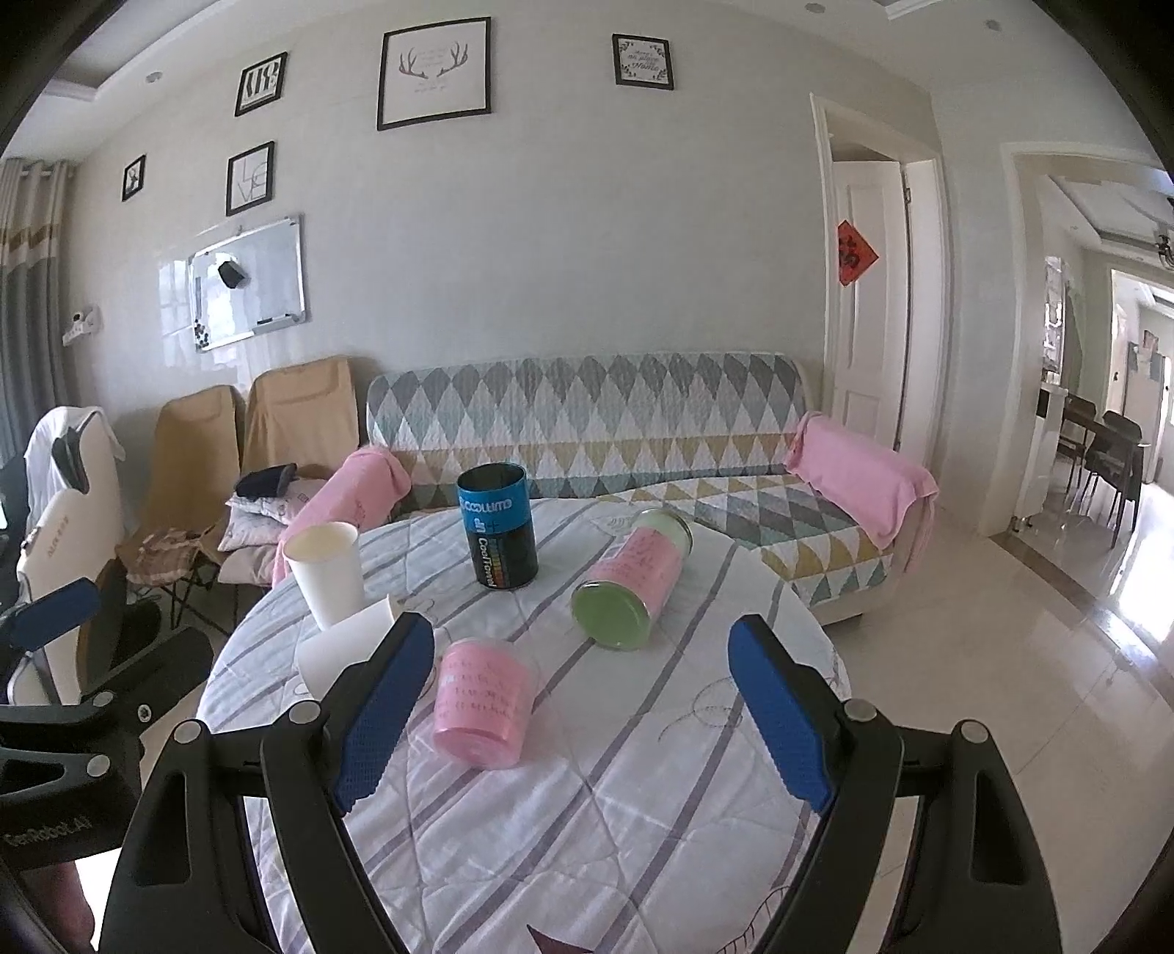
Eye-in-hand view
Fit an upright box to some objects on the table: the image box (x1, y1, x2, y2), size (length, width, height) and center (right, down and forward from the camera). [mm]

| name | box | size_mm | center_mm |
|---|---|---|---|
| pink cup | [433, 638, 536, 769] | [64, 55, 53] | [-61, 144, 247] |

